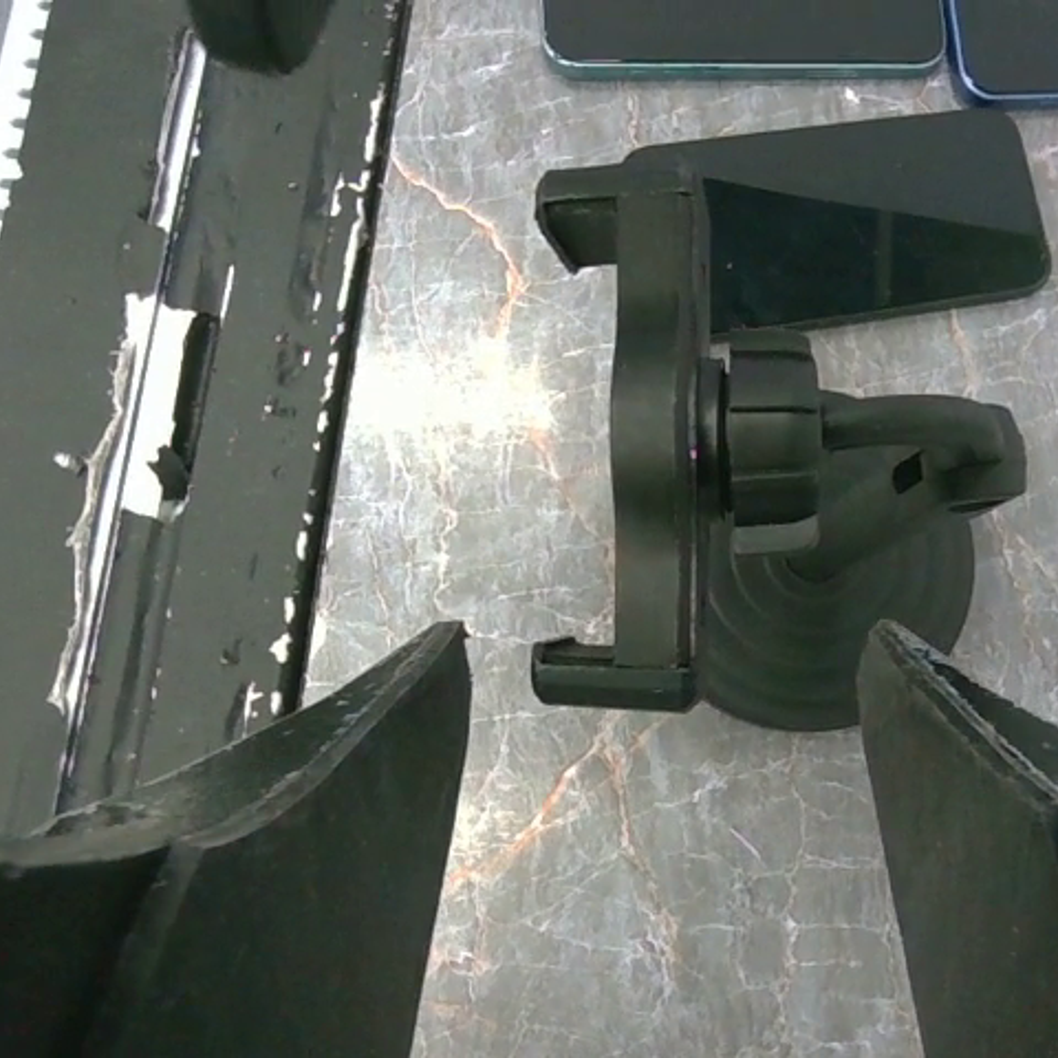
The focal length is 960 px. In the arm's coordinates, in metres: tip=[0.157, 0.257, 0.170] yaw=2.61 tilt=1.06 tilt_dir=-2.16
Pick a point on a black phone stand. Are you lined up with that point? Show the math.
Black phone stand: at (805, 494)
Where the gripper would land if lowered vertically: (664, 639)
Gap right in the picture ≈ 0.018 m
Gap up in the picture ≈ 0.019 m
Picture right, in the arm's axes = (cos(yaw), sin(yaw)) = (cos(2.61), sin(2.61)) = (-0.862, 0.507)
Picture up, in the arm's axes = (-sin(yaw), cos(yaw)) = (-0.507, -0.862)
Move = gap right × picture right + gap up × picture up = 0.018 × (-0.862, 0.507) + 0.019 × (-0.507, -0.862) = (-0.025, -0.007) m
Target = tip + move = (0.157, 0.257) + (-0.025, -0.007) = (0.132, 0.250) m
Distance to move = √((-0.025)² + (-0.007)²) = 0.026 m
Lined up (within 0.02 m)? 0.026 ≥ 0.02, so no
